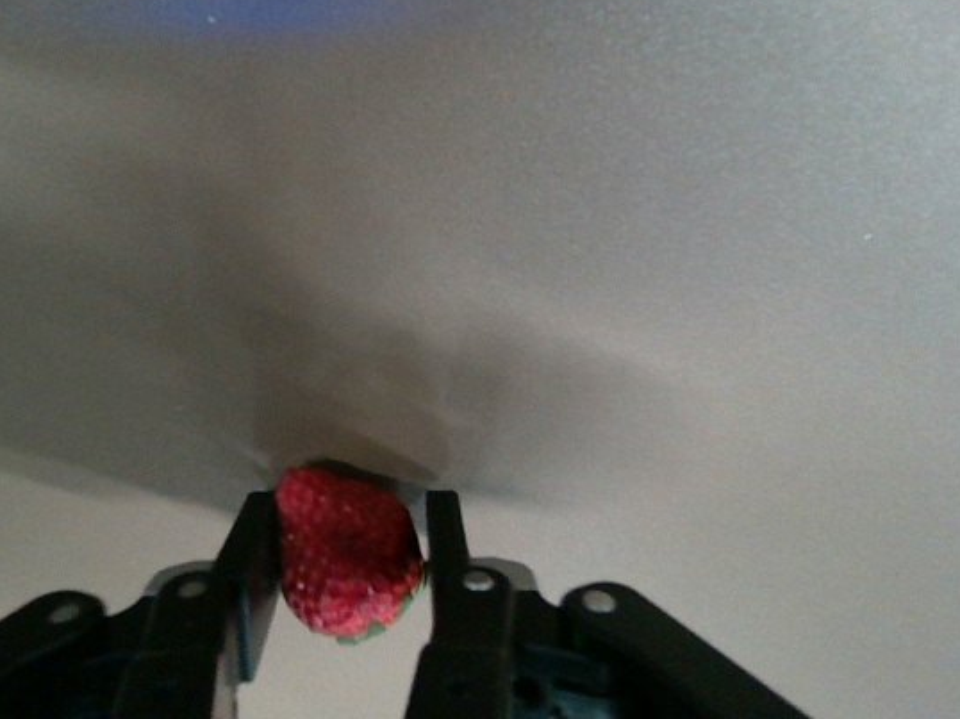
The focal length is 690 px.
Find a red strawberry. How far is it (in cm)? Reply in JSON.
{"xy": [350, 548], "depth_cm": 13.5}
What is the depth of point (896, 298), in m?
0.13
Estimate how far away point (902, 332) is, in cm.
13.2
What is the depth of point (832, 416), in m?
0.14
